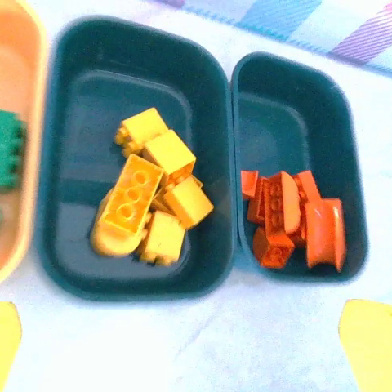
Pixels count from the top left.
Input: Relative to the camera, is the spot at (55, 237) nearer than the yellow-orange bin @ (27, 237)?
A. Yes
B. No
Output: B
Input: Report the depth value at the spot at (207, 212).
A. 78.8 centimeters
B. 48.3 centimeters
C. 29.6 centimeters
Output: C
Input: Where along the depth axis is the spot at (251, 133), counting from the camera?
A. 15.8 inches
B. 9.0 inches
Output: A
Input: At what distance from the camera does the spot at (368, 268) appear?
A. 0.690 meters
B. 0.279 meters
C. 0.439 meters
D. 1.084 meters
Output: C
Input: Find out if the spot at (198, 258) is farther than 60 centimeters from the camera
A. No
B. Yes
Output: A
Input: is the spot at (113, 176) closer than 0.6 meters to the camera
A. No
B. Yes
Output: B
